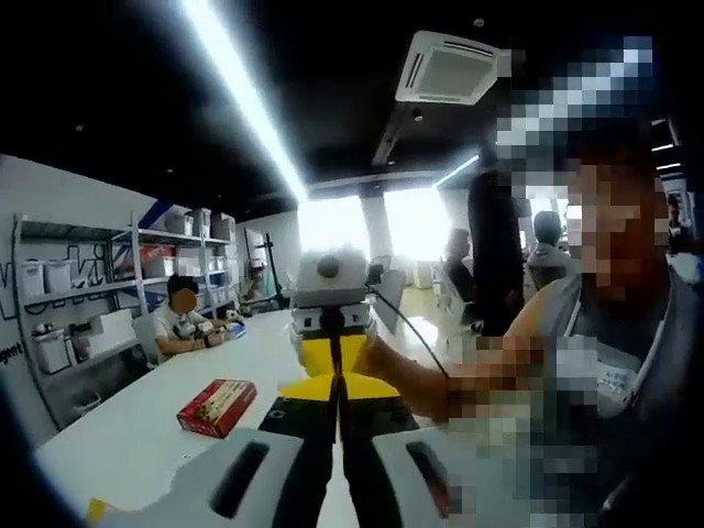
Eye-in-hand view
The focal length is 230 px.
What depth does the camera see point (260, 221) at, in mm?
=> 5208 mm
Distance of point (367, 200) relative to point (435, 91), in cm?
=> 367.6 cm
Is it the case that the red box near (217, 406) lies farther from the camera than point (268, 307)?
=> nope
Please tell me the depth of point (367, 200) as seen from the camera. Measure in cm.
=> 517.0 cm
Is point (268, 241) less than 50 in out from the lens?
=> nope
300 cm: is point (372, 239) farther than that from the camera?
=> yep
